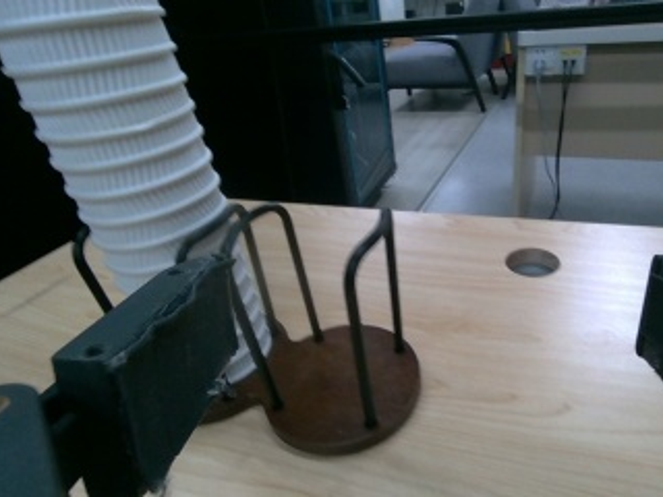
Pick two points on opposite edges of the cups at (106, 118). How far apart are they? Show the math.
Real span ≈ 7.5 cm
Edges: (49, 148), (186, 78)
Span in pixels = sqrt((186 - 49)^2 + (148 - 78)^2) = 154 px
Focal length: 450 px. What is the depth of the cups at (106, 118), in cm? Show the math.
Distance from the camera = focal length * real span / span in pixels = 450 * 7.5 / 154 = 21.9 cm
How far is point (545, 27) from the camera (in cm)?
98.0
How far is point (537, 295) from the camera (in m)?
0.381
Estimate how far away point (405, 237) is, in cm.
48.5
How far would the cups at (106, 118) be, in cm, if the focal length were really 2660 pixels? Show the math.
Distance from the camera = focal length * real span / span in pixels = 2660 * 7.5 / 154 = 129.5 cm
